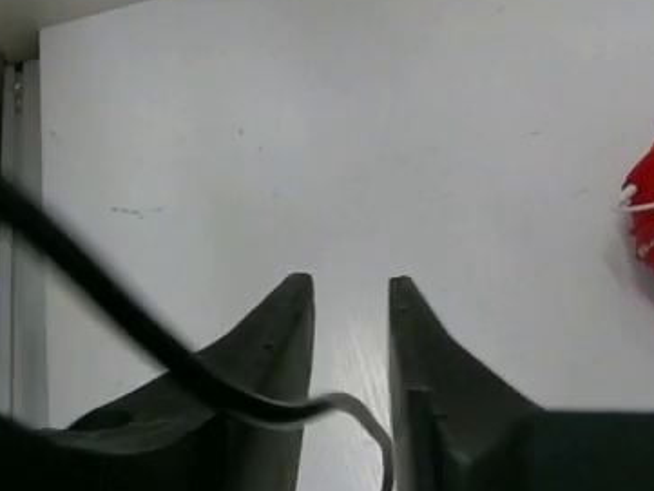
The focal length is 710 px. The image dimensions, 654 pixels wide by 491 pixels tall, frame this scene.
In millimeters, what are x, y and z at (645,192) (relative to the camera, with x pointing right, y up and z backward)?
(193, 32, -416)

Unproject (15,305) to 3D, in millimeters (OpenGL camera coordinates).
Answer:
(-216, -41, -512)

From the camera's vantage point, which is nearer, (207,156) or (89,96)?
(207,156)

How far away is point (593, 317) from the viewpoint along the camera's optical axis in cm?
43.8

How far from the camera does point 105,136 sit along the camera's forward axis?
0.59m

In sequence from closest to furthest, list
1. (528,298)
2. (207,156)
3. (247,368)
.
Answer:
1. (247,368)
2. (528,298)
3. (207,156)

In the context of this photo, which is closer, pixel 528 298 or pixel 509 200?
pixel 528 298

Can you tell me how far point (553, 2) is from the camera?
614mm

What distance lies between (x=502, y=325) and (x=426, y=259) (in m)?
0.07

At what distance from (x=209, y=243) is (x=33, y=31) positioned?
340 mm

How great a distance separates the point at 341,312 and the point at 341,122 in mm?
172

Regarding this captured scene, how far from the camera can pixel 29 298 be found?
1.681 feet

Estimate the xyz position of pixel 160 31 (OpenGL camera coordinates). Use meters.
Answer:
(-0.155, 0.200, -0.664)

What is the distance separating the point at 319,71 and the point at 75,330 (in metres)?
0.28

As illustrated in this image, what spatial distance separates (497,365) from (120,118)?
1.830 feet

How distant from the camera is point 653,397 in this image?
40.4cm

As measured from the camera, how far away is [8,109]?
643mm

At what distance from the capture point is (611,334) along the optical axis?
43.0cm

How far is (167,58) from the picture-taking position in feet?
2.10

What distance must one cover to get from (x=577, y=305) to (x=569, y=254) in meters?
0.04

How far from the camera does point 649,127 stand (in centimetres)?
51.7

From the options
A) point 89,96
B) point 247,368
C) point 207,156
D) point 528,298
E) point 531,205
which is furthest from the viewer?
point 89,96

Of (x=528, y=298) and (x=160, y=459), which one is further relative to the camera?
(x=528, y=298)
